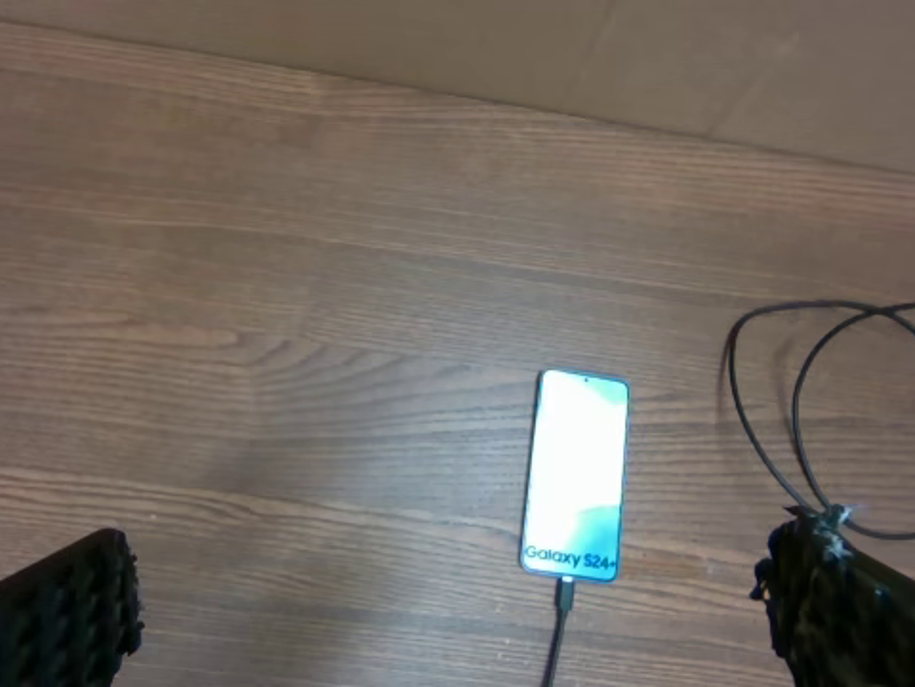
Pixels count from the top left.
Seen from the wrist camera, the phone is offset from the fingertips by 0.11 m right.
The approach depth from the fingertips to the phone is about 0.34 m.
